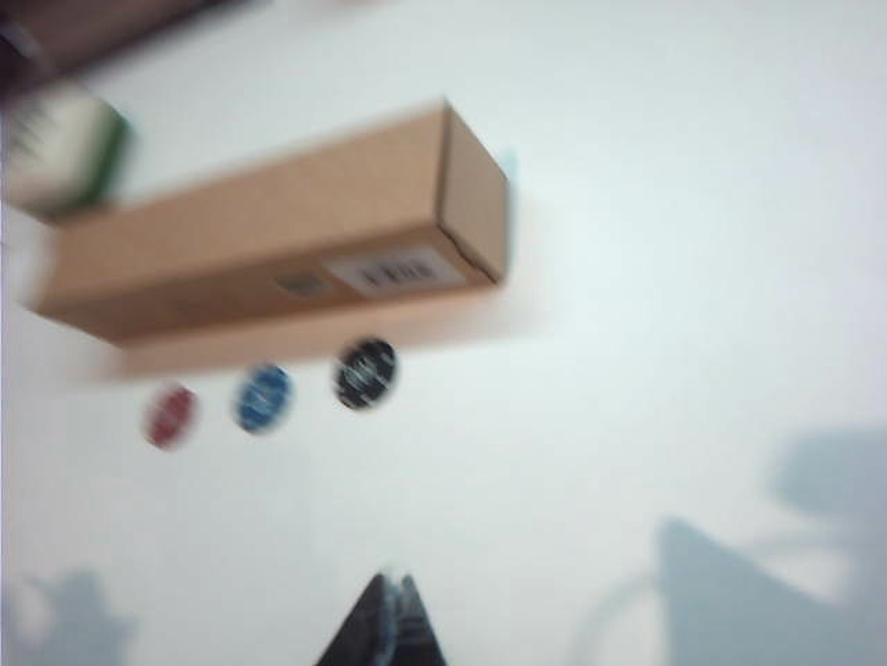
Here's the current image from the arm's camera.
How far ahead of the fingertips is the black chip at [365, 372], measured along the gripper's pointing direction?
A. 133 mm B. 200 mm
B

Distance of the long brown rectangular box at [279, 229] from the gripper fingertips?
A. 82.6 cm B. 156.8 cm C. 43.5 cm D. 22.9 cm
D

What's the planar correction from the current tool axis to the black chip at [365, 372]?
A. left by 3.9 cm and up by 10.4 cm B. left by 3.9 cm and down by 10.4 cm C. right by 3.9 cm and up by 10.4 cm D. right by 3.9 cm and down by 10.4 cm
B

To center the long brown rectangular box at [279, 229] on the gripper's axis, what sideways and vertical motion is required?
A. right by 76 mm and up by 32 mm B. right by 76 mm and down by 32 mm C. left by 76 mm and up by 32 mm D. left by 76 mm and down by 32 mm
D

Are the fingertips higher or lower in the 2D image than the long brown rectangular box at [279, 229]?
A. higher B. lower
B

